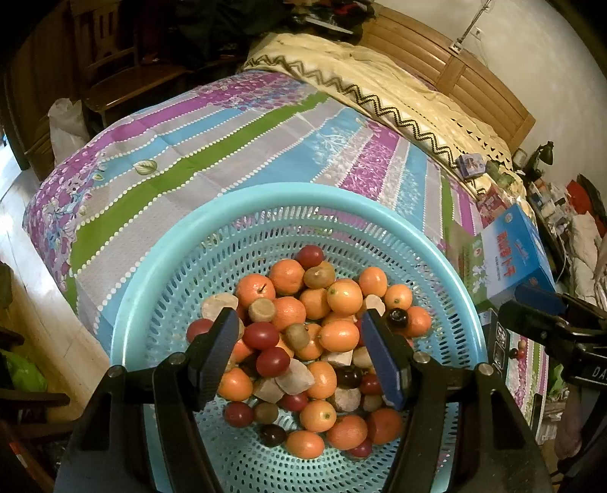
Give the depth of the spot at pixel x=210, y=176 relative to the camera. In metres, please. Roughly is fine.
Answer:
0.32 m
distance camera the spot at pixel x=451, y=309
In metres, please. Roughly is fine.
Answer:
0.24 m
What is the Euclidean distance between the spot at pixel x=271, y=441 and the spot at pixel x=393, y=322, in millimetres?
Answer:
181 mm
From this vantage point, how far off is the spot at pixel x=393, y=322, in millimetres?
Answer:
242 mm
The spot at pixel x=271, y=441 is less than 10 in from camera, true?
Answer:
yes
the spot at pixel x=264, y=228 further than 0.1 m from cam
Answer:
yes
